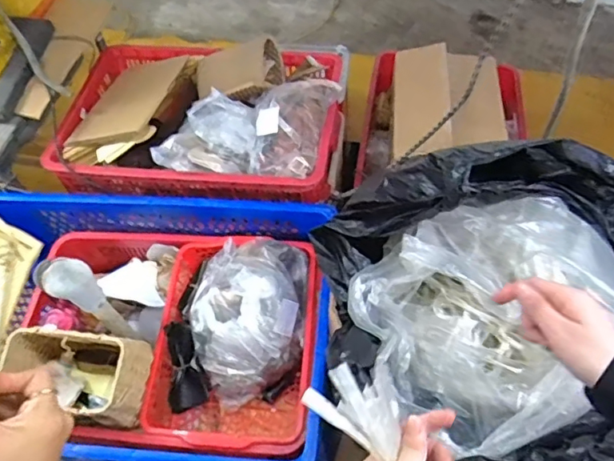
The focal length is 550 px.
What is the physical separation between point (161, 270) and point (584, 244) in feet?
2.758

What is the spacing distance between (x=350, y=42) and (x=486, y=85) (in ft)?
4.150

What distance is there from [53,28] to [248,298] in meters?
0.758

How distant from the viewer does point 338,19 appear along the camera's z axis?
2.512m

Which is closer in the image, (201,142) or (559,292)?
(559,292)

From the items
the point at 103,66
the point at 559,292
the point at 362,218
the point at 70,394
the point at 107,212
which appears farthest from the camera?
the point at 103,66

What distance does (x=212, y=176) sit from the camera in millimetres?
1103

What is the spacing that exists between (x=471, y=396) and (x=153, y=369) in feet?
2.000

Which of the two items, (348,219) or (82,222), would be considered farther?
(82,222)

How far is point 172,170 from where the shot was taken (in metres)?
1.106

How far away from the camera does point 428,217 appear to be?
2.447ft

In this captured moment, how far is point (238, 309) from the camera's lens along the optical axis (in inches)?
40.84

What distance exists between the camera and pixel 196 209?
114.5 cm

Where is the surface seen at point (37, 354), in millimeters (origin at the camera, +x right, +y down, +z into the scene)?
(-518, 239, 1059)

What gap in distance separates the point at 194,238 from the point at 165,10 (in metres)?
1.682

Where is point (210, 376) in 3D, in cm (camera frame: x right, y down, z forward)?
(-18.8, 28.5, 108.1)

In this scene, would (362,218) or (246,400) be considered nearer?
(362,218)

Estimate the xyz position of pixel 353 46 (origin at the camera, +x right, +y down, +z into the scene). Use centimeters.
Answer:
(20.4, -80.6, 241.9)

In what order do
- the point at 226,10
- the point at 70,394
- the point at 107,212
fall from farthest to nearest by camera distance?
the point at 226,10, the point at 107,212, the point at 70,394

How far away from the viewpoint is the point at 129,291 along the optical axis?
1249mm

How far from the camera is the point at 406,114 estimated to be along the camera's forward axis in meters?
1.326

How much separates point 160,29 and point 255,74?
1.347 metres

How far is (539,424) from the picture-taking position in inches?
26.34
